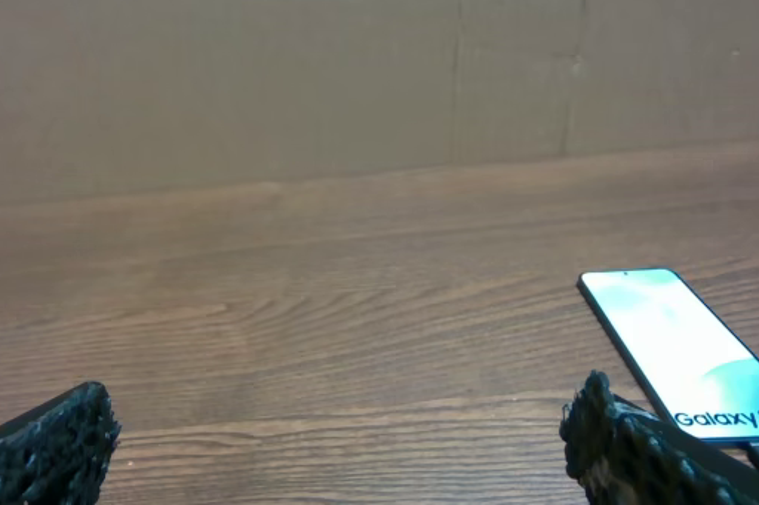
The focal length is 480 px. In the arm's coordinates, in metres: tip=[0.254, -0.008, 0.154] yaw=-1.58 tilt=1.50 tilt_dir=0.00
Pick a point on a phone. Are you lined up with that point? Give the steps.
Phone: at (715, 391)
Going straight down, the gripper lands: below the image
Error right in the image ≈ 0.208 m
Error up in the image ≈ 0.135 m
Image right, in the arm's axes = (cos(yaw), sin(yaw)) = (cos(-1.58), sin(-1.58)) = (-0.009, -1.000)
Image up, in the arm's axes = (-sin(yaw), cos(yaw)) = (1.000, -0.009)
Move = error right × image right + error up × image up = 0.208 × (-0.009, -1.000) + 0.135 × (1.000, -0.009) = (0.133, -0.209) m
Target = tip + move = (0.254, -0.008) + (0.133, -0.209) = (0.387, -0.217) m
Length of the move = √(0.133² + (-0.209)²) = 0.248 m
Lined up (within 0.02 m)? 0.248 ≥ 0.02, so no
